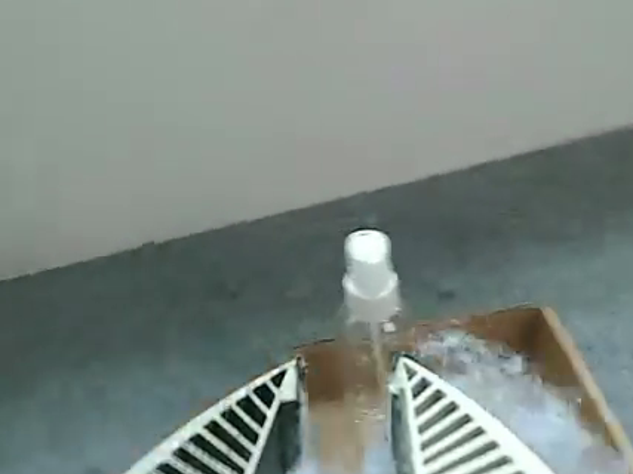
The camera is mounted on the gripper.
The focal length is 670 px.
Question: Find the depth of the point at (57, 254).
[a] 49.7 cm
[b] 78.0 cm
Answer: a

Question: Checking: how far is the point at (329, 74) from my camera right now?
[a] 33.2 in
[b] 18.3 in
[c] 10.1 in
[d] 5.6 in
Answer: b

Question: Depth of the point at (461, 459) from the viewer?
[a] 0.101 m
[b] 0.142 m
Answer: a

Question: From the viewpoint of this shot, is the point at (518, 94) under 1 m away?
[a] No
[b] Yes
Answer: b

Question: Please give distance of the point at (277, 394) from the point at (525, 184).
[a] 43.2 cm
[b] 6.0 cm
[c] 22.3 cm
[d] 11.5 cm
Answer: a

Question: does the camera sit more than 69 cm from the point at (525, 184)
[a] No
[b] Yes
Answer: a

